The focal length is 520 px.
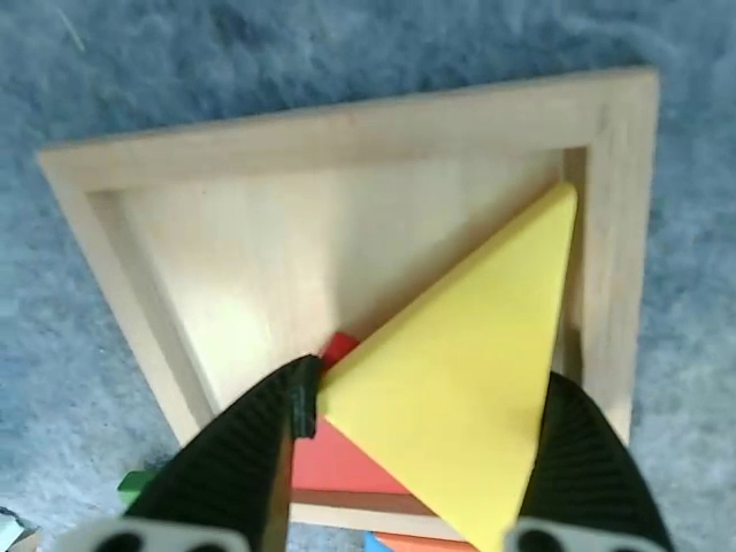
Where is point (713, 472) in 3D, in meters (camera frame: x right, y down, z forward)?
(0.071, 0.042, 0.110)

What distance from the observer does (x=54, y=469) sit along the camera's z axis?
19.9 centimetres

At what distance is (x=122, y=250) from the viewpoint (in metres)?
0.122

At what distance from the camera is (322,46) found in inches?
3.45

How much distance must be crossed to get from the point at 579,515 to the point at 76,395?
15.7cm

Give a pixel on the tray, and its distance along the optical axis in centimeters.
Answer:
(345, 133), 8.7 centimeters

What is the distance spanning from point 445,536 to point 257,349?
0.073 meters

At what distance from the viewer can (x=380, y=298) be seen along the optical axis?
110 millimetres

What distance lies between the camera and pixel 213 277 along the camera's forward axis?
0.121 metres

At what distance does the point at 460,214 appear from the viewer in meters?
0.095

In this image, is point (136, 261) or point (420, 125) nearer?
point (420, 125)

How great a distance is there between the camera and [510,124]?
0.257ft

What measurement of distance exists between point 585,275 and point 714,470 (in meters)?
0.060

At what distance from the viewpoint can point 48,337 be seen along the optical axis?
0.511 ft

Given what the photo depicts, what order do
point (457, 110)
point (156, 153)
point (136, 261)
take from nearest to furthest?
point (457, 110), point (156, 153), point (136, 261)

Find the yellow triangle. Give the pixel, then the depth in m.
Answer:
(460, 368), 0.101 m

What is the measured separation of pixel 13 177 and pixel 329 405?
0.311 ft

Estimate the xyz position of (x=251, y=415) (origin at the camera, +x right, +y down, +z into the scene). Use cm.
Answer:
(-2.4, 2.6, 9.7)

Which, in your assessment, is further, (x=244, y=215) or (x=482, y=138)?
(x=244, y=215)
